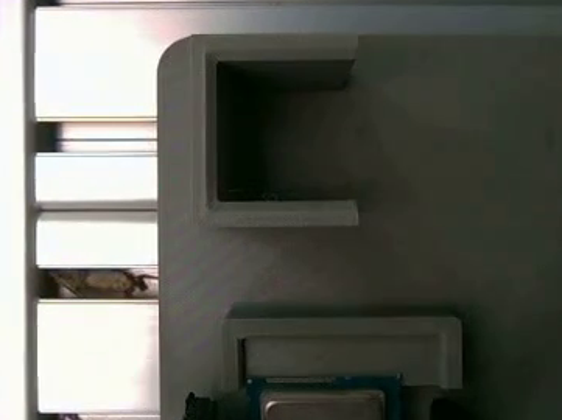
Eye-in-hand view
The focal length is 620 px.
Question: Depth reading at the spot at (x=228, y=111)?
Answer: approximately 13.8 cm

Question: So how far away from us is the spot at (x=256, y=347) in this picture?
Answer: approximately 15.2 cm

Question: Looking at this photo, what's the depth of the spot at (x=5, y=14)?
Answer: approximately 16.5 cm

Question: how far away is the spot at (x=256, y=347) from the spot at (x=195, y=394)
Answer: approximately 2.2 cm

